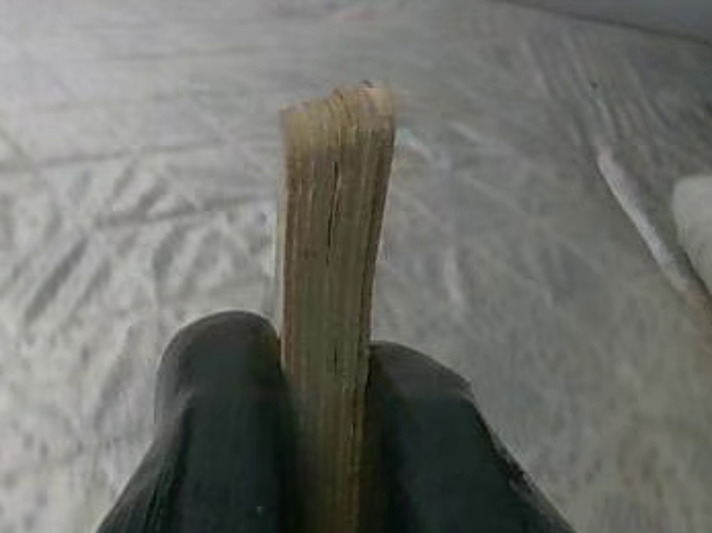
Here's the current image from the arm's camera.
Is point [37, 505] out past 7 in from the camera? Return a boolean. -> true
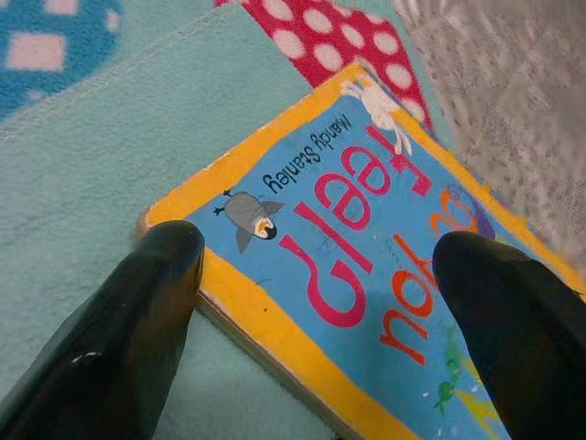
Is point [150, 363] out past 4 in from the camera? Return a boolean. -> false
